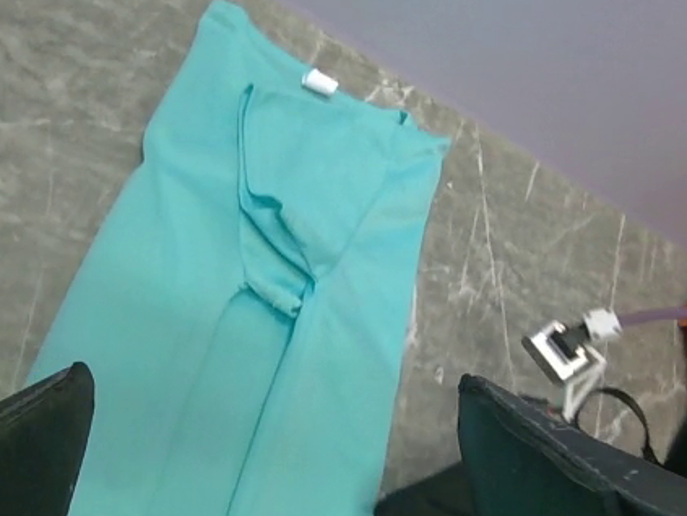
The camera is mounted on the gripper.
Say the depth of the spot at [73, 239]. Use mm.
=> 391mm
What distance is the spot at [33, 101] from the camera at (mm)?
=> 409mm
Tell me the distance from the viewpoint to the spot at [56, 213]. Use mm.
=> 390mm
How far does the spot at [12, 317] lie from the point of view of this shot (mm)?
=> 352mm
